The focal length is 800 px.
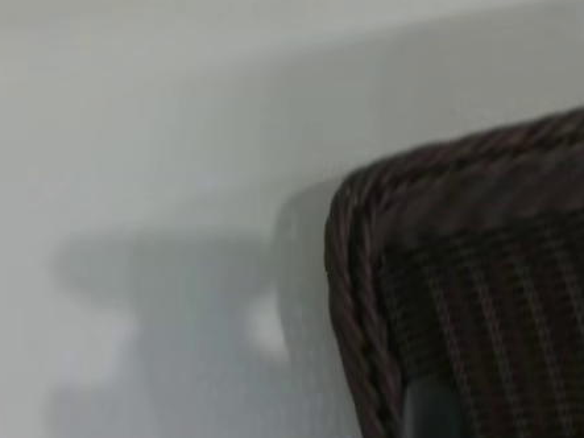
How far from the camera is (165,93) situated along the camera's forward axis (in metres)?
0.39

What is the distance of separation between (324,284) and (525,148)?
0.12 metres

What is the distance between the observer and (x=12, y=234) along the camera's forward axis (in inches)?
14.44

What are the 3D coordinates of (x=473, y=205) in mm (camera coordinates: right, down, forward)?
(80, -6, 358)

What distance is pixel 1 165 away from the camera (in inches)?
14.58

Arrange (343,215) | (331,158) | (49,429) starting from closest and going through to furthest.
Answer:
(343,215), (49,429), (331,158)

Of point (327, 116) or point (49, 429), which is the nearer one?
point (49, 429)

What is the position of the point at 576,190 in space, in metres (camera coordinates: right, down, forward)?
(0.129, -0.013, 0.369)

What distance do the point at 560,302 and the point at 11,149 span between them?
0.26 meters

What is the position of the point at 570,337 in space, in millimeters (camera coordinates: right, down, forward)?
(130, 56, 379)

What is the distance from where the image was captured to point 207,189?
0.38 m

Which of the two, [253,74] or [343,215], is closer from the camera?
[343,215]

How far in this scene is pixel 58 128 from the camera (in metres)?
0.38

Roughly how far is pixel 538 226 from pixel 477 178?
9.2 cm

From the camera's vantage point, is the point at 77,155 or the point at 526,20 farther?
the point at 526,20

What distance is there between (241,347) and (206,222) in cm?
6.1

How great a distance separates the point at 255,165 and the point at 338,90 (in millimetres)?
55

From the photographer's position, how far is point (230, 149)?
0.39 metres

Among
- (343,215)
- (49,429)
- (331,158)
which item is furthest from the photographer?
(331,158)

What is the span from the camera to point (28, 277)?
1.198ft

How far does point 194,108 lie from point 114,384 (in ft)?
0.44

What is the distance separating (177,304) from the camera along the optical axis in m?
0.37

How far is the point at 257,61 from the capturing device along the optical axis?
0.39 metres
